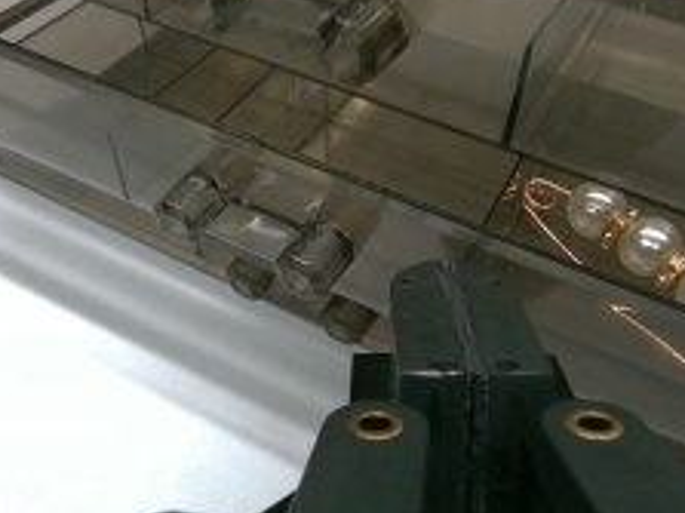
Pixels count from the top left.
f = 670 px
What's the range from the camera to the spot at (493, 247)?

approx. 9.2 centimetres

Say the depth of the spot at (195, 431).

approx. 15.1 centimetres

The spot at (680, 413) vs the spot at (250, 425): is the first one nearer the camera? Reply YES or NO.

YES

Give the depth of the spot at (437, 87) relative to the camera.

approx. 10.5 centimetres

